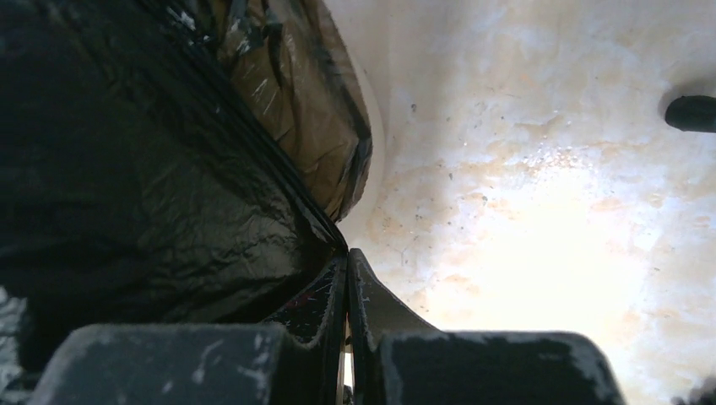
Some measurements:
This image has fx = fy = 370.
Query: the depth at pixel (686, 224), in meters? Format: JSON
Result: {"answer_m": 0.229}
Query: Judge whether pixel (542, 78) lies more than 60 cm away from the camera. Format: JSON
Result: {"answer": false}
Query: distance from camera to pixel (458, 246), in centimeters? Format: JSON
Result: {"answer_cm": 28.4}
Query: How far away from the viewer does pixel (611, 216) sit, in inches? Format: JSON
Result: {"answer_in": 9.5}
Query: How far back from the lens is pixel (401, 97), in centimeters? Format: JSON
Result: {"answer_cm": 26.3}
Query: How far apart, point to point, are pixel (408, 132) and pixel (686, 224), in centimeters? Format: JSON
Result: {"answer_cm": 18.8}
